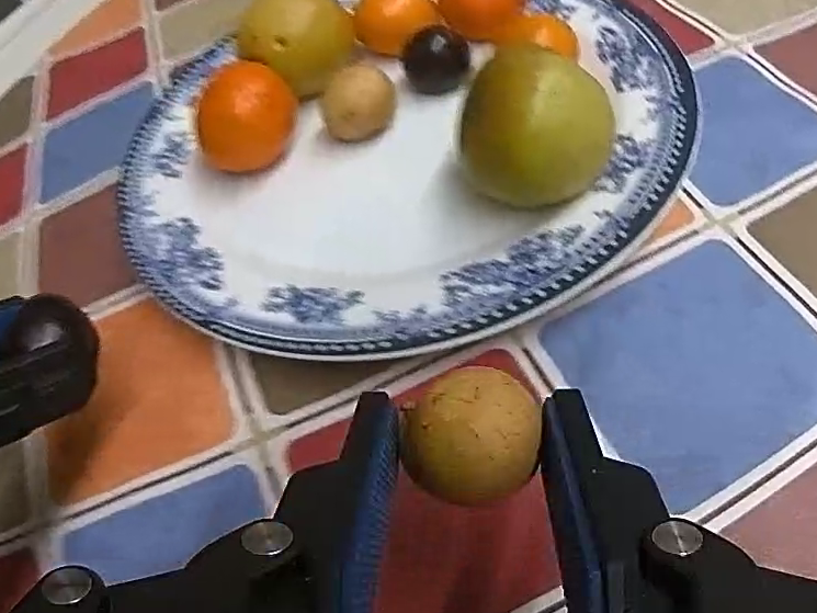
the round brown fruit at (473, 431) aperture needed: 24 millimetres.
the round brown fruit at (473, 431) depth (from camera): 109 millimetres.
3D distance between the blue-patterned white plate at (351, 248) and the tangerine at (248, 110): 62 millimetres.
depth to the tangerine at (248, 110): 223 millimetres.
